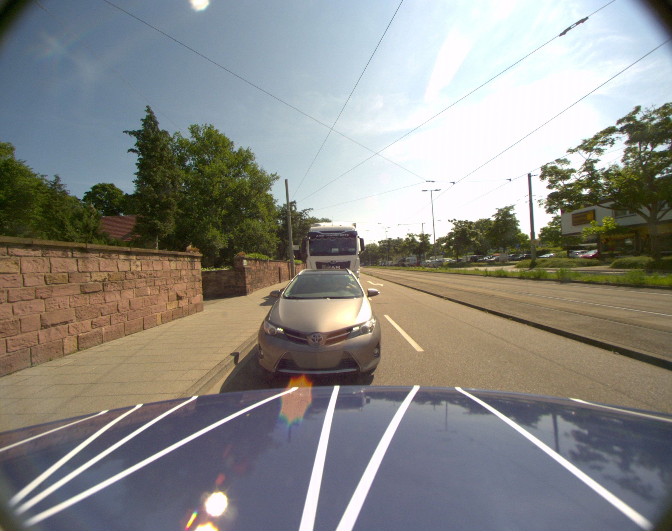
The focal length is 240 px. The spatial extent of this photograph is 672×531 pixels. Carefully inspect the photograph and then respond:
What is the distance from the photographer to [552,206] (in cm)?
2124

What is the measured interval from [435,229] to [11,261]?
31.2 meters

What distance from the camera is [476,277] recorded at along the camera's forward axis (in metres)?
18.4

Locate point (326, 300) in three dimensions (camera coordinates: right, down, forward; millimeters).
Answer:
(-237, 687, 4938)

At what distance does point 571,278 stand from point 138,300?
686 inches

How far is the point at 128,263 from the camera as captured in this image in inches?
210

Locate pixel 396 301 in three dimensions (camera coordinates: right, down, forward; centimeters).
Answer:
(257, 144, 1018)

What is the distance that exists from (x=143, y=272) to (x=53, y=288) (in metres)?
1.86

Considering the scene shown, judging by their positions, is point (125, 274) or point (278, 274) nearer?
point (125, 274)

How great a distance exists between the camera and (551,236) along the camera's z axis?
49415 mm

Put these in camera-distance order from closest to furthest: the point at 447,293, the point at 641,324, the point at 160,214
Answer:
1. the point at 641,324
2. the point at 447,293
3. the point at 160,214

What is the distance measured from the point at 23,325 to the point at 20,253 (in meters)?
1.08

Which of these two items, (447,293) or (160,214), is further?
(160,214)

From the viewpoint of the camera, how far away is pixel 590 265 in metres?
20.9

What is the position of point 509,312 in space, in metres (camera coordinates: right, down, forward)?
(5.10, 1.32, 7.00)

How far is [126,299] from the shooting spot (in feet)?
17.2

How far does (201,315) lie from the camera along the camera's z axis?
8.01m

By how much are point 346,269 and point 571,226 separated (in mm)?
33730

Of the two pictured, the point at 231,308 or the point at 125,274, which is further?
the point at 231,308

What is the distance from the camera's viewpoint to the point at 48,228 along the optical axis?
25.2 meters

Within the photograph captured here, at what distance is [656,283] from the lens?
28.3 feet

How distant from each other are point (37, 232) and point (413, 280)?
38.9m

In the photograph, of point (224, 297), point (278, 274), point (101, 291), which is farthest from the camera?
point (278, 274)
